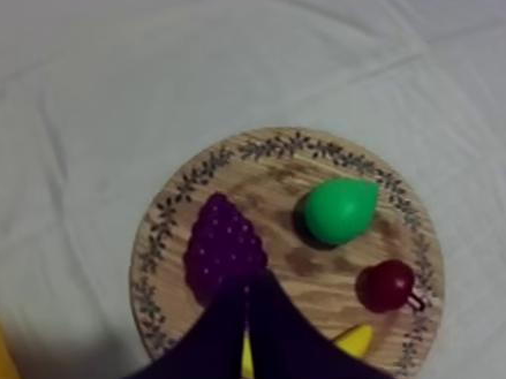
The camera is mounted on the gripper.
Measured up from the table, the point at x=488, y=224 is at 0cm.
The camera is 44cm above the table.
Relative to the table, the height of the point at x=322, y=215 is 5cm.
